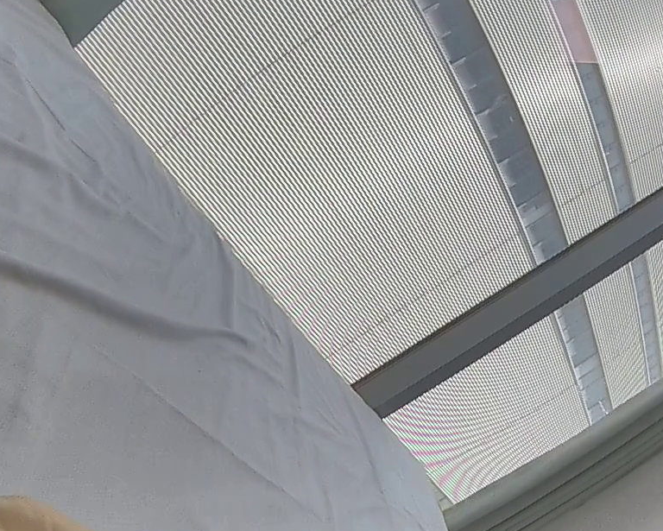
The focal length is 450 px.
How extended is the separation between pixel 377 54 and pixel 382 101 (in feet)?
0.40

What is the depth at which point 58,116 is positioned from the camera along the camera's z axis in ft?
2.17

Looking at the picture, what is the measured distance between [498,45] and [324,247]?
76.0 cm

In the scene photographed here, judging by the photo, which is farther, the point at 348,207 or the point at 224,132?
the point at 348,207

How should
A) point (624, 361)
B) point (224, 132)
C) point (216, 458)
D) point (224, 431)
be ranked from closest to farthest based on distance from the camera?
point (216, 458)
point (224, 431)
point (224, 132)
point (624, 361)

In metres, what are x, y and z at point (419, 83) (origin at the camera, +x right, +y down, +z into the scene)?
(0.228, -0.499, 1.190)

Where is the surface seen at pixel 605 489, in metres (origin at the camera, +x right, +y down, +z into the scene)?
(1.311, 1.017, 1.709)

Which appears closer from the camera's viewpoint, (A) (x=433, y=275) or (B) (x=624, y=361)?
(A) (x=433, y=275)

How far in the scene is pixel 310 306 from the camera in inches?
54.46

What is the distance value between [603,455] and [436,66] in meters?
1.69

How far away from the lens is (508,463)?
1.70 m

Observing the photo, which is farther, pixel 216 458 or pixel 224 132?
pixel 224 132

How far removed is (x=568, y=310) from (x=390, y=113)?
920mm

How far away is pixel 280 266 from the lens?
4.303 feet

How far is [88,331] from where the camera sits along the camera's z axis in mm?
432

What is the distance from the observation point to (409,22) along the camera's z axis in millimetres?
1125

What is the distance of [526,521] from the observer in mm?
1653

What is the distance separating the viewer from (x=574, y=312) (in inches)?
58.15

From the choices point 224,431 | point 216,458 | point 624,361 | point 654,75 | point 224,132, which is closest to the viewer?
point 216,458

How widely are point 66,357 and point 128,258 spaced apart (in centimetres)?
24.8

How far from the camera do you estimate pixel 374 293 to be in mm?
1414

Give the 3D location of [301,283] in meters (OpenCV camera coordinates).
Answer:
(-0.089, 0.052, 1.344)

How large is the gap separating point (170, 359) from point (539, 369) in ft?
4.69
